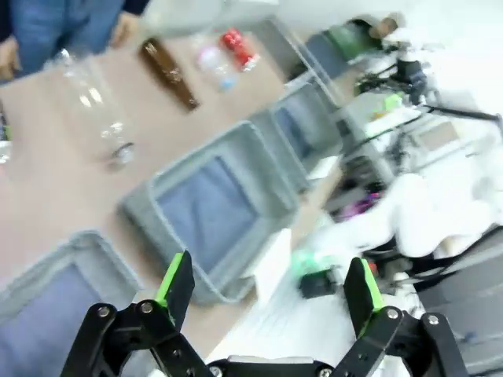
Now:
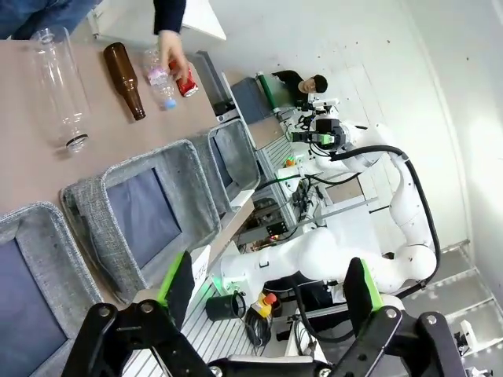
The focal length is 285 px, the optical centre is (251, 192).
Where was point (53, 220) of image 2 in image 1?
[101, 242]
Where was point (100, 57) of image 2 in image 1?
[137, 57]
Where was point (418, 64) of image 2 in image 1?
out of view
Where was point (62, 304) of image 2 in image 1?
hidden
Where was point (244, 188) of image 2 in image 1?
[324, 155]
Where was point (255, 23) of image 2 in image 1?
out of view
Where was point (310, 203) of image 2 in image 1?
[404, 155]
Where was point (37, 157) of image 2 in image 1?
[86, 176]
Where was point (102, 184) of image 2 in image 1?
[150, 193]
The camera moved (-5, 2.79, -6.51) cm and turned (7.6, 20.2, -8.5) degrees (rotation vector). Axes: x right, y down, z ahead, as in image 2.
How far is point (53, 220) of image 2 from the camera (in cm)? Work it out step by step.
In image 1: (101, 242)
Lens distortion: too large to triangulate
Depth by eye ≈ 28.5 cm
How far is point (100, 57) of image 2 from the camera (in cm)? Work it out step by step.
In image 1: (137, 57)
Lens distortion: too large to triangulate
Depth by eye ≈ 54.5 cm
